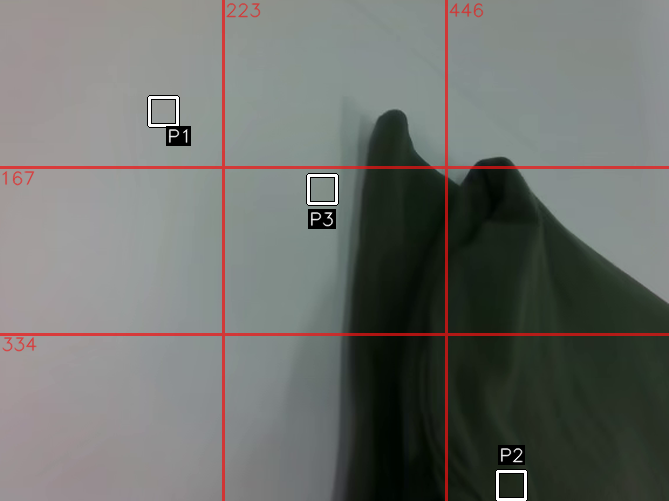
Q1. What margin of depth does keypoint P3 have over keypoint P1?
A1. The gap is 36 millimetres.

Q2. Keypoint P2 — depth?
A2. About 212 millimetres from the camera.

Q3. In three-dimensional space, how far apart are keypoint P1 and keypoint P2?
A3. Close to 155 millimetres.

